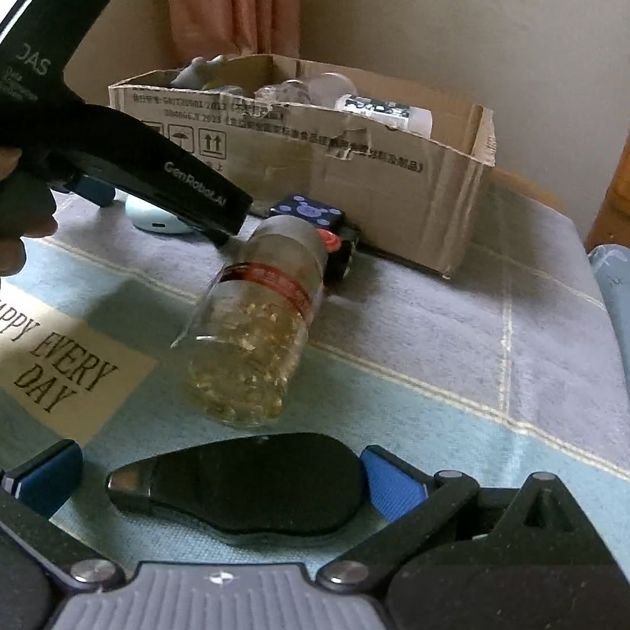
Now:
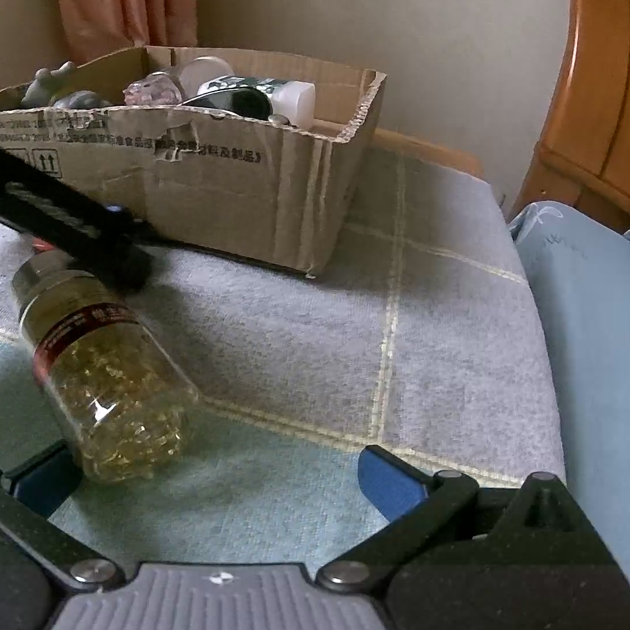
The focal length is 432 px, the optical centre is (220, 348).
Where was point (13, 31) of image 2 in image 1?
[123, 24]
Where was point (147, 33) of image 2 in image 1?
[255, 43]
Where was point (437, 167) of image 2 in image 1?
[528, 201]
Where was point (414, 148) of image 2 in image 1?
[509, 182]
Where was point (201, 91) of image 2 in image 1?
[340, 104]
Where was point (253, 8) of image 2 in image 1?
[350, 31]
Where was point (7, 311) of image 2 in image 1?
[172, 270]
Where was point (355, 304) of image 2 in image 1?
[478, 305]
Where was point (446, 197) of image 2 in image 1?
[539, 228]
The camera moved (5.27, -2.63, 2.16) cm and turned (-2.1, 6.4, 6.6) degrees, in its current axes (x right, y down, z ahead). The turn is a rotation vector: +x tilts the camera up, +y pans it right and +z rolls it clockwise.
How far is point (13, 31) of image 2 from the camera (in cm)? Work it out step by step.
Match in image 1: (123, 24)
Lens distortion: too large to triangulate
Depth ≈ 52.5 cm
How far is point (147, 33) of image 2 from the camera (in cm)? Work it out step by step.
Match in image 1: (255, 43)
Lens distortion: too large to triangulate
Depth ≈ 57.4 cm
